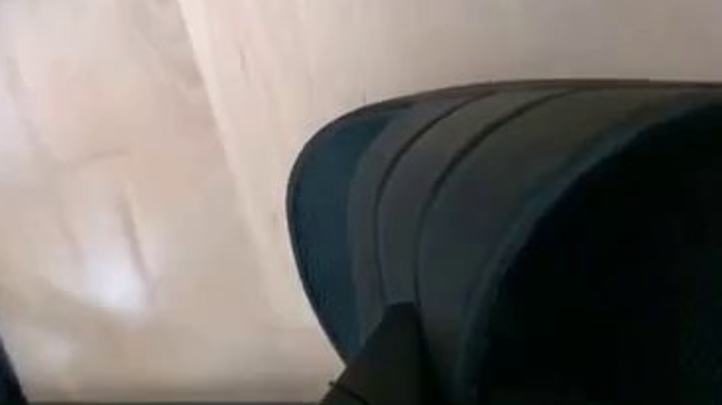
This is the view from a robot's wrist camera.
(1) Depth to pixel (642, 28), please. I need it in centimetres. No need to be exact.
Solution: Its depth is about 20 cm.
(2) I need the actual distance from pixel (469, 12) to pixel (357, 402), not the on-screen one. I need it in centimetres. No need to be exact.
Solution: About 17 cm apart.
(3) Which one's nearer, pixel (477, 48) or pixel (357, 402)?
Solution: It looks like pixel (357, 402) is nearer.
